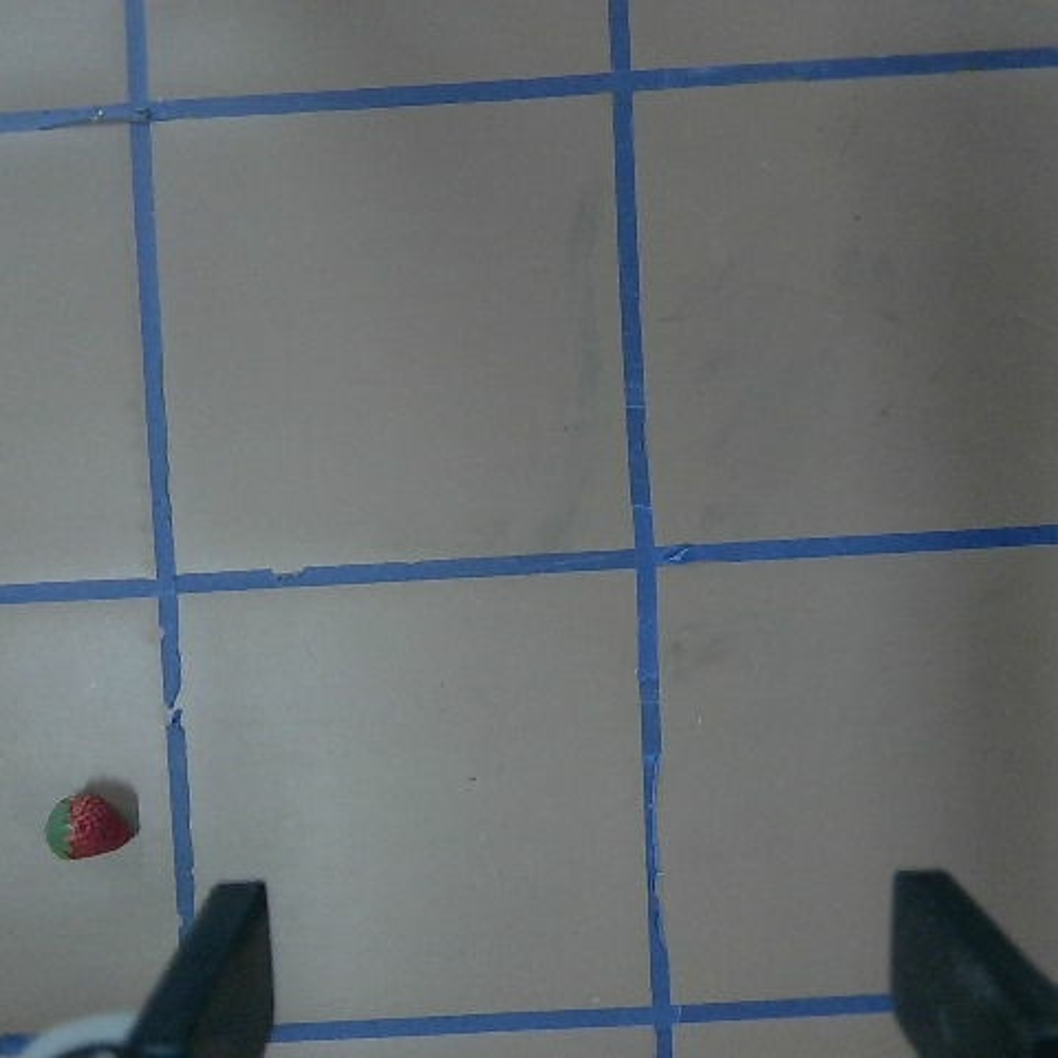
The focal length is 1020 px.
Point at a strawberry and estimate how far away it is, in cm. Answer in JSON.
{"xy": [84, 827], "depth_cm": 50.2}
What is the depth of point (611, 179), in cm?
51.0
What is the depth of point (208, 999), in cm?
11.6
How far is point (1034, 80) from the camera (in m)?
0.505
